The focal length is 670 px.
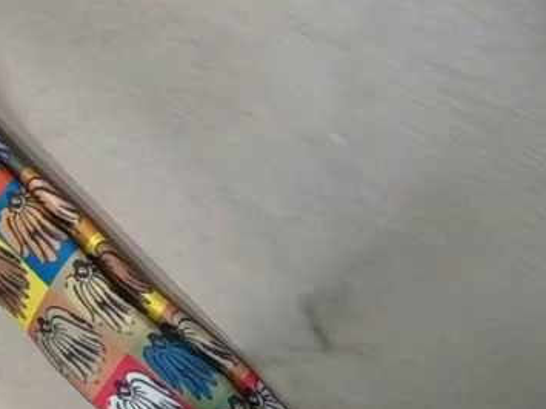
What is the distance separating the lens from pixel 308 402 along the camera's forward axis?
0.137m

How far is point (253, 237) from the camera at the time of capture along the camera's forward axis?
0.133 m

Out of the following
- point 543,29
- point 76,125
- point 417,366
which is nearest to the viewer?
point 543,29

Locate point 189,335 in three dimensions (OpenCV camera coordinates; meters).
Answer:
(-0.018, 0.028, 0.142)

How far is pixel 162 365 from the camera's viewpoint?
0.141 metres

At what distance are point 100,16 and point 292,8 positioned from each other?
0.042 meters

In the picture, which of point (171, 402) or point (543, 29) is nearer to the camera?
point (543, 29)

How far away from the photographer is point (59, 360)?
15.1cm

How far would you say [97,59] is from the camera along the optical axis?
0.139m

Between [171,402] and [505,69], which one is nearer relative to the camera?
[505,69]

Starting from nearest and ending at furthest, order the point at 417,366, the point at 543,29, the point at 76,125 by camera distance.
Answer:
the point at 543,29
the point at 417,366
the point at 76,125

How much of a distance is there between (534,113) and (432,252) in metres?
0.027

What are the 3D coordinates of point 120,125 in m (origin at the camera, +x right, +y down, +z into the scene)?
(-0.032, -0.017, 0.140)

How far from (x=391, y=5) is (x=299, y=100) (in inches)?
0.86

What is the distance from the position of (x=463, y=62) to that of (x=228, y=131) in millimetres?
44

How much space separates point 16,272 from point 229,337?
0.174 ft

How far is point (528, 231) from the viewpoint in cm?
11.1

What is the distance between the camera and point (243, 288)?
0.137m

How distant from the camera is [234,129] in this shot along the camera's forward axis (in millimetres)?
129

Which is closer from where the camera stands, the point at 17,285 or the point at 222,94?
the point at 222,94

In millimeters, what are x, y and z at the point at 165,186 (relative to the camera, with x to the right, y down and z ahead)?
(-23, -4, 139)

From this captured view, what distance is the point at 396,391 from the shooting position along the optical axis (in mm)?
127
